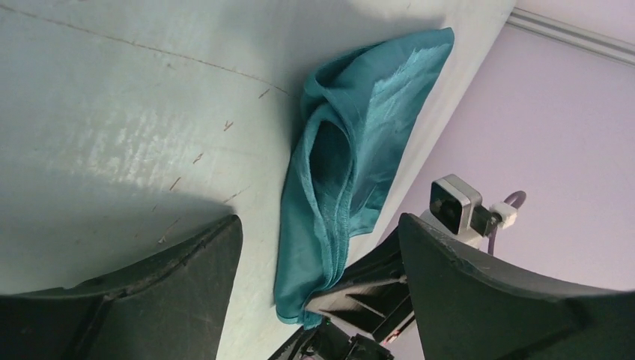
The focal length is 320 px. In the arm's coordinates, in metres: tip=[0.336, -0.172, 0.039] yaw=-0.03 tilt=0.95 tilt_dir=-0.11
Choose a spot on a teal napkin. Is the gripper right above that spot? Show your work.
Teal napkin: at (367, 90)
Spot straight below the gripper: (264, 187)
Gap right in the image ≈ 0.058 m
Gap up in the image ≈ 0.031 m
Image right, in the arm's axes = (cos(yaw), sin(yaw)) = (cos(-0.03), sin(-0.03)) = (1.000, -0.030)
Image up, in the arm's axes = (-sin(yaw), cos(yaw)) = (0.030, 1.000)
Move = gap right * image right + gap up * image up = 0.058 * (1.000, -0.030) + 0.031 * (0.030, 1.000) = (0.059, 0.029) m
Target = tip + move = (0.336, -0.172) + (0.059, 0.029) = (0.395, -0.143) m
Length of the move = sqrt(0.059^2 + 0.029^2) = 0.066 m
Lined up (within 0.02 m)? 0.066 >= 0.02, so no
